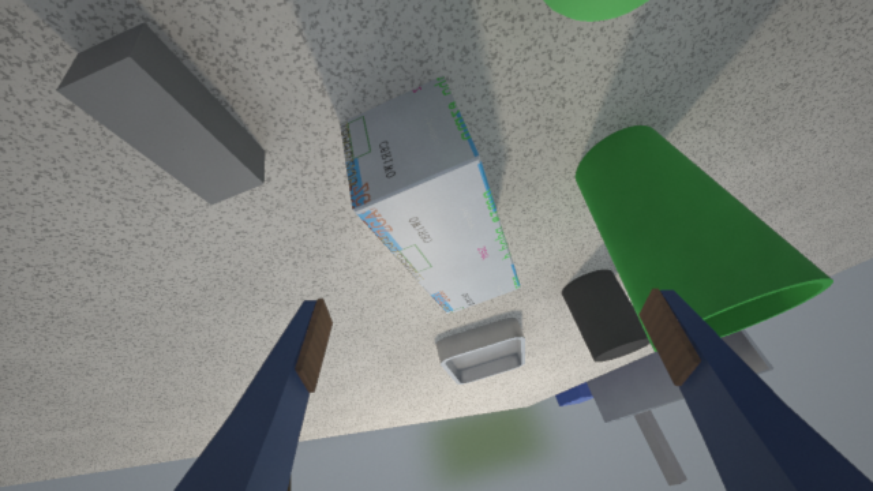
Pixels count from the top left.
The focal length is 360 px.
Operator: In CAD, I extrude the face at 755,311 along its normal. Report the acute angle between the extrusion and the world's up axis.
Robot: 84 degrees
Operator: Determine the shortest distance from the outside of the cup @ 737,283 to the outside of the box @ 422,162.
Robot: 0.046 metres
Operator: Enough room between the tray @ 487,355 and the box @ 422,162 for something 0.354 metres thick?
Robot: no
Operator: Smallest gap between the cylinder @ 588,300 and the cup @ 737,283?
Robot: 0.116 metres
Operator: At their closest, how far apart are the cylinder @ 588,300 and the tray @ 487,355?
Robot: 0.053 metres
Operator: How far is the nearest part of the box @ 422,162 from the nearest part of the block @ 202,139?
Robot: 0.032 metres
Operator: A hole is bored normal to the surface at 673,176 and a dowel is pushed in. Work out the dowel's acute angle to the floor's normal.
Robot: 84 degrees
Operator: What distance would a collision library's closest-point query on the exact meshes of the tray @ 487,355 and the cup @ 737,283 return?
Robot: 0.183 metres
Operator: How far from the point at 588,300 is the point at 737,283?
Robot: 0.192 metres
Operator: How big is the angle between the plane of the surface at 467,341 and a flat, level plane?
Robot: 90 degrees
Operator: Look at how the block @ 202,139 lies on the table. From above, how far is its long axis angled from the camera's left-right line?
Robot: 74 degrees
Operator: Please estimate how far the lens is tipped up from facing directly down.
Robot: 57 degrees
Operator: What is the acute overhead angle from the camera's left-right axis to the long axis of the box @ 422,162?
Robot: 71 degrees
